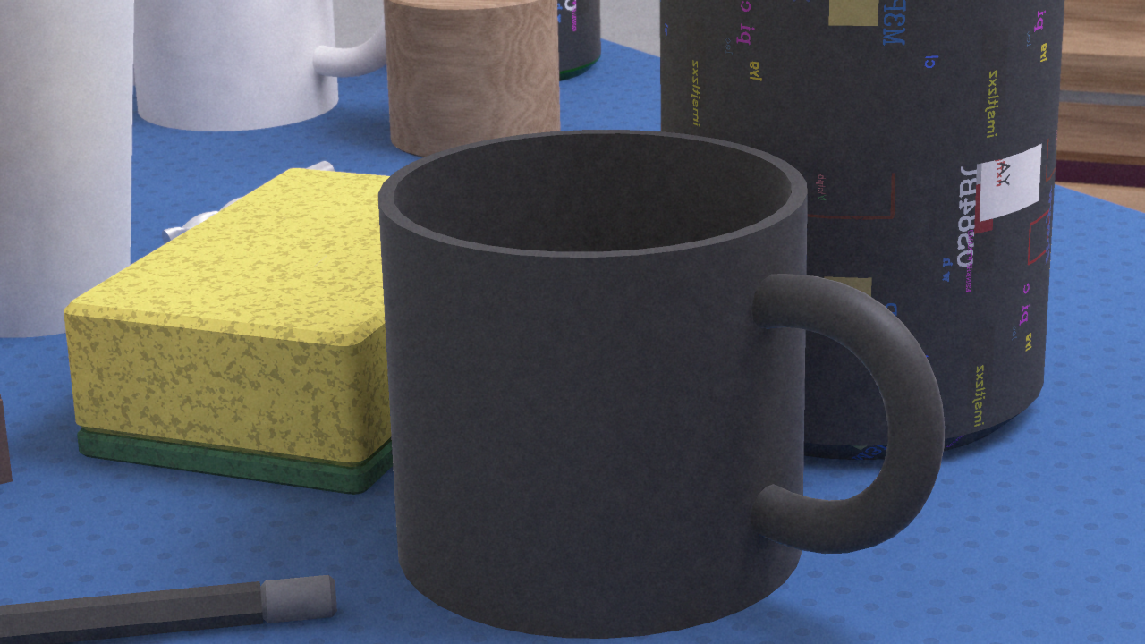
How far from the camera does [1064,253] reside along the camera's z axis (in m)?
0.62

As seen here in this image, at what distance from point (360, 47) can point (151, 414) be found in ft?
0.94

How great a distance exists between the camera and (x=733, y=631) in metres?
0.42

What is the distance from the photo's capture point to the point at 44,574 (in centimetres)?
44.7

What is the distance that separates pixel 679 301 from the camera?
0.40 m

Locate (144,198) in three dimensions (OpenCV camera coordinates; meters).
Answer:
(-0.131, -0.038, 0.684)

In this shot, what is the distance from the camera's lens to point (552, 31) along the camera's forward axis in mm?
716

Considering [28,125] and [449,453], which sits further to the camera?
[28,125]

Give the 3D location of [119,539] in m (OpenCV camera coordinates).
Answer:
(-0.093, 0.045, 0.461)

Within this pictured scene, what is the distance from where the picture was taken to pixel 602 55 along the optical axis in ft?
2.75

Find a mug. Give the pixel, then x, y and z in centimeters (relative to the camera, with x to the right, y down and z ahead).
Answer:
(622, 382), at (0.9, 1.1, 39.9)

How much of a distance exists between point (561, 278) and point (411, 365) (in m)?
0.04

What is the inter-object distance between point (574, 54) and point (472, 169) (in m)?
0.35

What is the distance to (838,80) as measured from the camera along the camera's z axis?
455 mm

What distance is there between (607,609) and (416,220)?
0.290 ft

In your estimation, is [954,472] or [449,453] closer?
[449,453]

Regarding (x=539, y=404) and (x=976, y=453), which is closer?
(x=539, y=404)

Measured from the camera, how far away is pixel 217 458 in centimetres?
48.7
